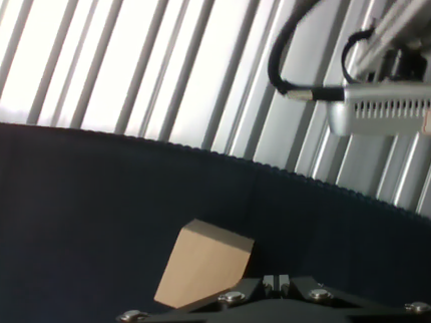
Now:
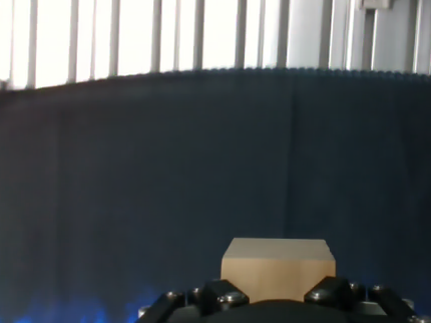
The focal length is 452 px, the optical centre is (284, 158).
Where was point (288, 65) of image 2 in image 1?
[254, 159]
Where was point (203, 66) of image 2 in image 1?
[169, 140]
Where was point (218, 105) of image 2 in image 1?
[176, 180]
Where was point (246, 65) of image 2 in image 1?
[212, 150]
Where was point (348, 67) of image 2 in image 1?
[313, 176]
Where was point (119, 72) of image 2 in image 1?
[87, 122]
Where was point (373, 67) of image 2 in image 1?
[337, 182]
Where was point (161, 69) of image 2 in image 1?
[126, 132]
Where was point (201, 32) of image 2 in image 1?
[179, 104]
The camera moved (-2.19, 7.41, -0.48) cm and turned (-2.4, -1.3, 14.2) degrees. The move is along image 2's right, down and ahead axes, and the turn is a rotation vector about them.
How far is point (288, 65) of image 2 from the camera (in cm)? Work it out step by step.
Match in image 1: (254, 159)
Lens distortion: small
Without the rotation = (254, 159) rotated by (2.4, 1.3, -14.2) degrees = (263, 146)
Parallax in y = 146 - 65 = 81 px
Pixels from centre = 146 - 158 = -12 px
Depth = (focal length × move down - pixels from centre × move ahead) / parallax = (452 × 7.41 - (-12) × (-0.48)) / 81 = (3349.32 - 5.76) / 81 = 3343.56 / 81 = 41.3 cm
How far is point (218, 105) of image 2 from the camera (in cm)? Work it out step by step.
Match in image 1: (176, 180)
Lens distortion: small
Without the rotation = (176, 180) rotated by (2.4, 1.3, -14.2) degrees = (193, 186)
Parallax in y = 186 - 105 = 81 px
Pixels from centre = 186 - 158 = 28 px
Depth = (focal length × move down - pixels from centre × move ahead) / parallax = (452 × 7.41 - 28 × (-0.48)) / 81 = (3349.32 - (-13.44)) / 81 = 3362.76 / 81 = 41.5 cm
